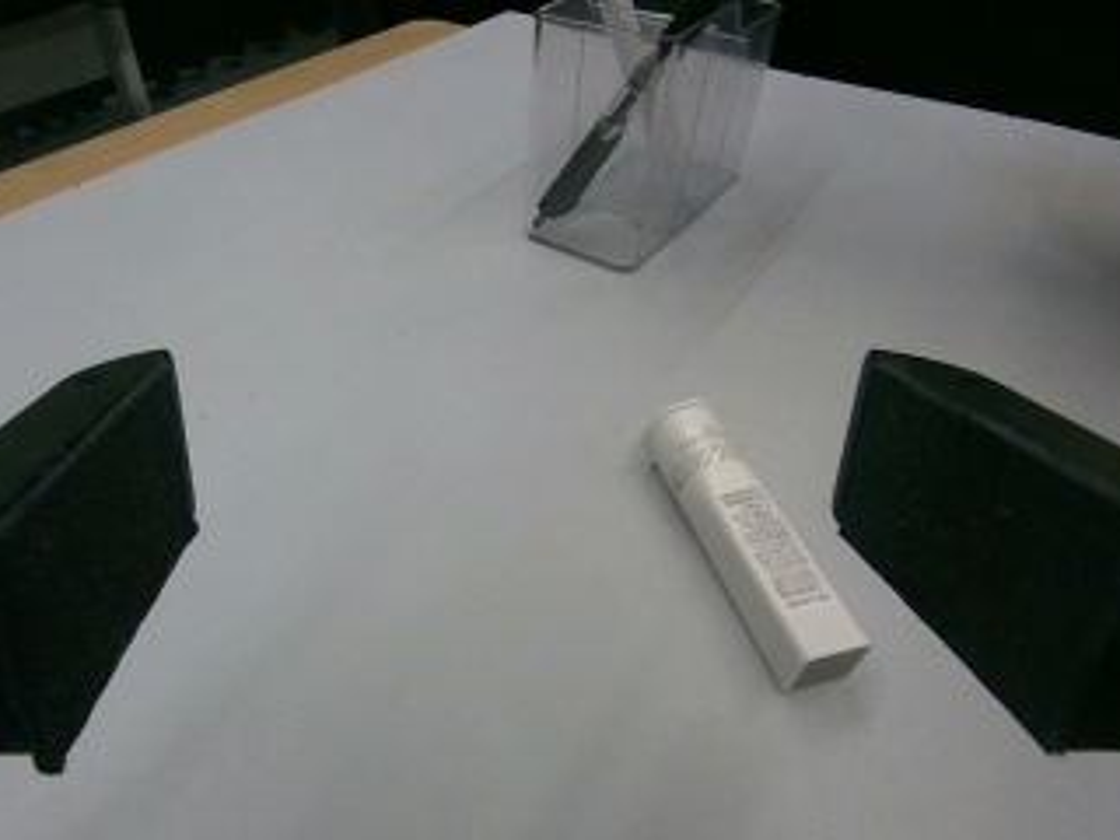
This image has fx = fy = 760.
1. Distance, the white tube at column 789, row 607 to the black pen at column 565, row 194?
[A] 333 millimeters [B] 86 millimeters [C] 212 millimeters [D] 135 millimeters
C
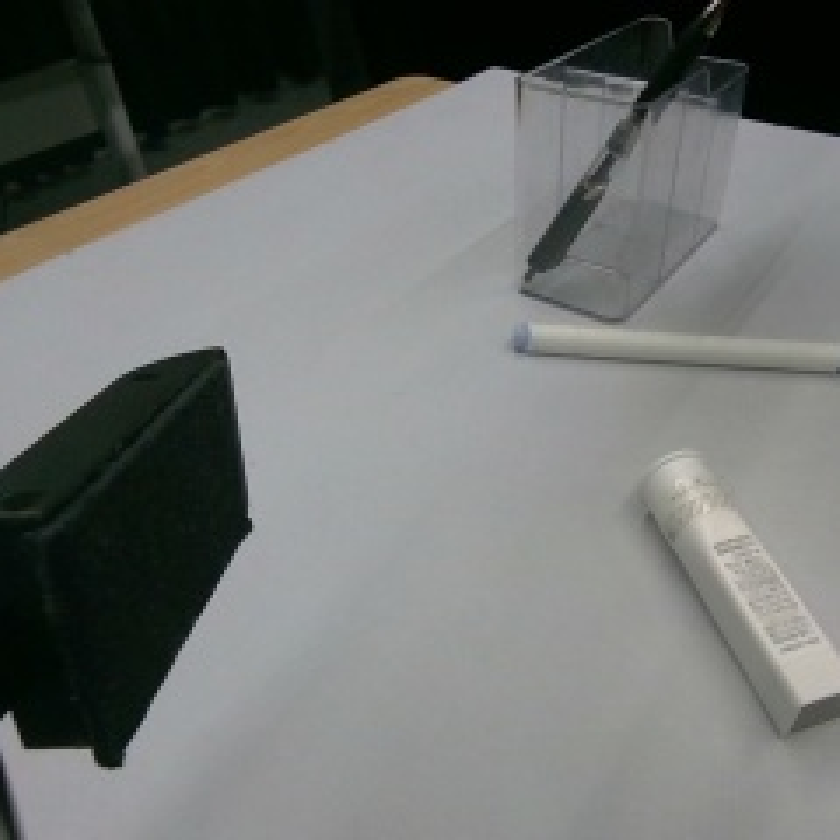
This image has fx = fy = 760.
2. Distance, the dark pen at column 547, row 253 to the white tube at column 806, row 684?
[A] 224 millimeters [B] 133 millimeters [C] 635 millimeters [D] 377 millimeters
A
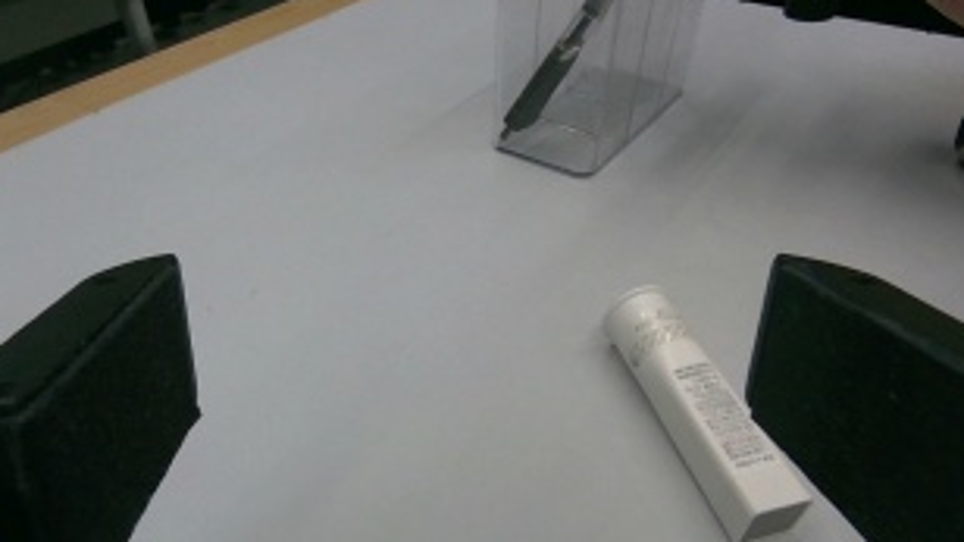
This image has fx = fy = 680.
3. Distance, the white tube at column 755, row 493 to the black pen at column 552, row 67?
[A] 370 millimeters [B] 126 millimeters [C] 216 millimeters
C
